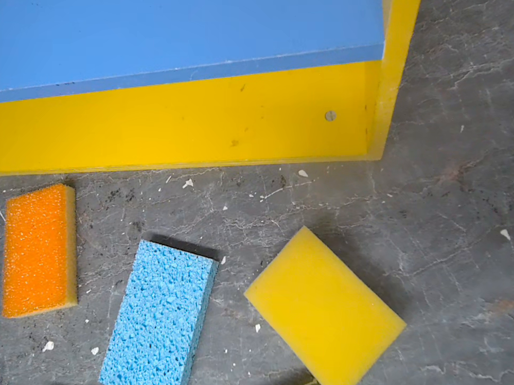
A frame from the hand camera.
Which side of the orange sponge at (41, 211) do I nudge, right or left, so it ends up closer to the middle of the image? Left
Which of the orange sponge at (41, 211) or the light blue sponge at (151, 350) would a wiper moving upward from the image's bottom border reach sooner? The light blue sponge
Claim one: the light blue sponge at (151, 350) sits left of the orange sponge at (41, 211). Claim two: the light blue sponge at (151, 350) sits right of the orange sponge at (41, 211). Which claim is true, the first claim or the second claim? The second claim
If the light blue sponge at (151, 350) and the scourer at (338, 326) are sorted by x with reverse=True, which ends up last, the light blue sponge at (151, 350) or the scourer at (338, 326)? The light blue sponge
